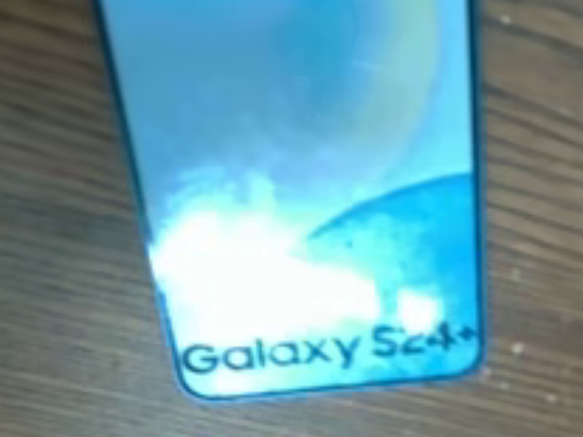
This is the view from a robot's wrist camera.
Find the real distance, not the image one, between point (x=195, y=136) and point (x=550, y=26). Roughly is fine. 8 cm
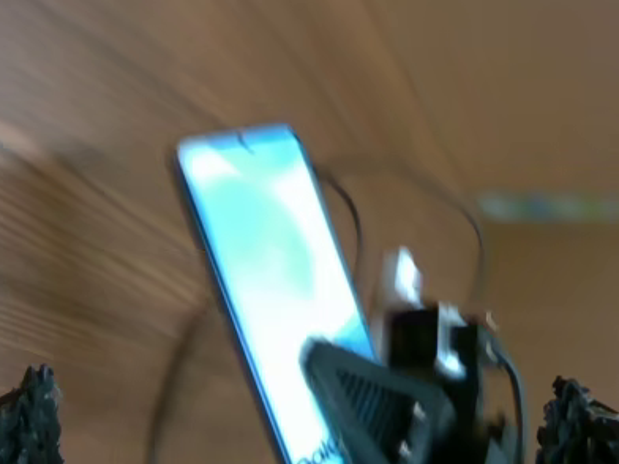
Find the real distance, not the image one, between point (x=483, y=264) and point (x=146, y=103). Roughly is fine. 88 cm
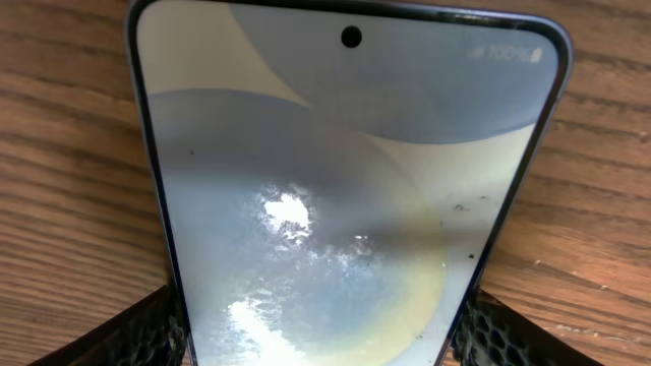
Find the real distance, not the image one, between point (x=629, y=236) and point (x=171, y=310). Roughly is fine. 12 cm
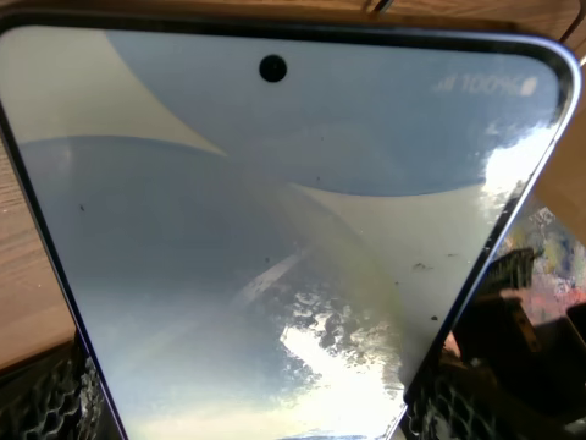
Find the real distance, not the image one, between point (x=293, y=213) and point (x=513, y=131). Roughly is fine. 3 cm
